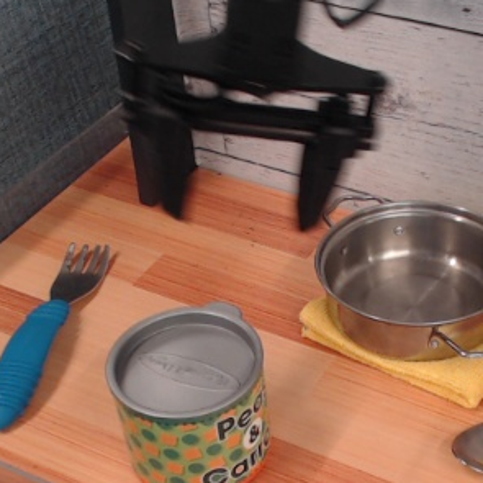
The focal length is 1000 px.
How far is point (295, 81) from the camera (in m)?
0.378
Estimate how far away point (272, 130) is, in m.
0.395
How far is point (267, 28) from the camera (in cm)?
35.9
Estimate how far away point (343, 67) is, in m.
0.392
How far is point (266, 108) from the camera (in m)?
0.394
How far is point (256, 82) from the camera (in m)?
0.371
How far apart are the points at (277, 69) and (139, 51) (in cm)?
5.2
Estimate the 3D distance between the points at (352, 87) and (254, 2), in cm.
5.1
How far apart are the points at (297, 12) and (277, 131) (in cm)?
5.2
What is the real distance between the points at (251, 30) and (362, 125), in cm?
6.2
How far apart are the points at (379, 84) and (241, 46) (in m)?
0.057
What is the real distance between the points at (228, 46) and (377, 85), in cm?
6.0
